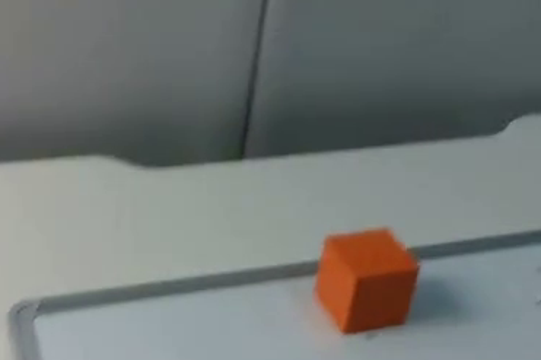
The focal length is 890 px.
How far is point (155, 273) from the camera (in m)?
0.679
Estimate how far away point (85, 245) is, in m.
0.702
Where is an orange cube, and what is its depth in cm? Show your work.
Position in the image: (369, 282)
Endpoints: (315, 281), (416, 281)
Size in pixels = 416 - 315 = 101 px
True size ≈ 7.0 cm
Depth = focal length × true size / size in pixels = 890 × 7.0 / 101 = 61.7 cm
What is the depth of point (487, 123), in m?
0.928
